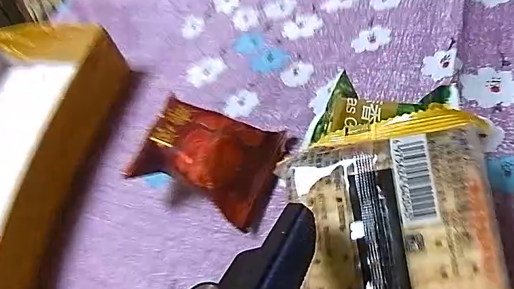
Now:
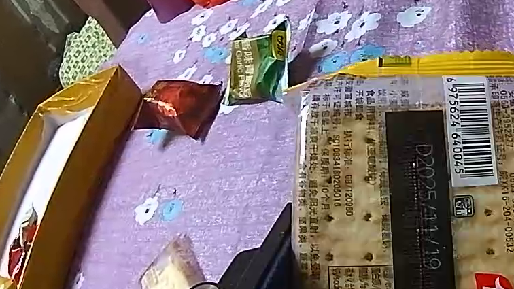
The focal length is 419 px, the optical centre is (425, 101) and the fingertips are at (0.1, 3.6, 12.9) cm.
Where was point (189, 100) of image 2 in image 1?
[232, 158]
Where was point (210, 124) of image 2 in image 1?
[266, 200]
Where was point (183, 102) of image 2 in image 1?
[222, 161]
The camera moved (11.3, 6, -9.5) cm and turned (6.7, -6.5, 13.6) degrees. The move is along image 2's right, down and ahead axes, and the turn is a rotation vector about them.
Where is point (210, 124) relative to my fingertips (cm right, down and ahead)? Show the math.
Same point in image 1: (266, 200)
Lens distortion: significant, but it mostly cancels in the depth
With the camera's turn undone = (266, 200) rotated by (-6.7, 6.5, -13.6) degrees = (346, 279)
Parallax in y = 279 - 124 = 155 px
Pixels from centre = 279 - 101 = 178 px
Depth = (focal length * move down - pixels from centre * move ahead) / parallax = (419 * 6 - 178 * (-9.5)) / 155 = (2514 - (-1691)) / 155 = 4205 / 155 = 27.1 cm
Right of the camera ~ -15.4 cm
Down from the camera ~ 1.6 cm
From the fingertips = (right, down, depth) - fingertips = (-15.4, 1.6, 27.1) - (0.1, 3.6, 12.9) = (-15.5, -2.0, 14.2) cm
Would closing now pinch that exact spot? no
